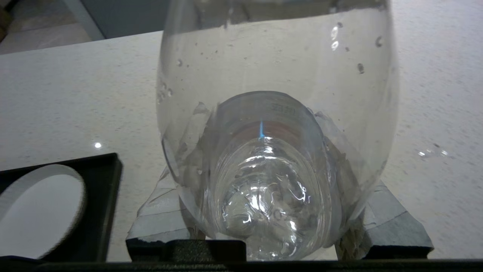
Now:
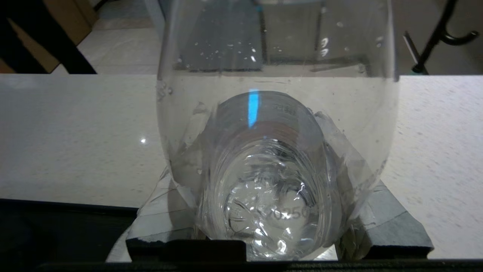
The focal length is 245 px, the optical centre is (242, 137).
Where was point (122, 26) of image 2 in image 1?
[44, 25]
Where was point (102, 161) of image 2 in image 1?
out of view
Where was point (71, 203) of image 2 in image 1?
out of view
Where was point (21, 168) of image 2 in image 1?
out of view
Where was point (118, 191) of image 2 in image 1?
[3, 161]
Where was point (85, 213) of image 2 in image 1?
out of view
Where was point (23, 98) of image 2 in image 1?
out of view
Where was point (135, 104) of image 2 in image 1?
[23, 79]
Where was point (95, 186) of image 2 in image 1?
out of view
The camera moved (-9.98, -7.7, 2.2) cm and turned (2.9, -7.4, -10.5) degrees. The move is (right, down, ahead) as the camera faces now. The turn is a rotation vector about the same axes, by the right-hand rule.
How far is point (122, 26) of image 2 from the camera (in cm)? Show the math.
Same point in image 1: (44, 25)
Lens distortion: small
Without the rotation = (44, 25) rotated by (-2.9, 7.4, 10.5) degrees = (115, 20)
Disparity in x = 115 - 122 = -7 px, too small to triangulate
Depth by eye ≈ 263.2 cm
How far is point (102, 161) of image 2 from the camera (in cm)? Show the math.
Same point in image 1: out of view, so can't triangulate
Depth by eye ≈ 36.0 cm
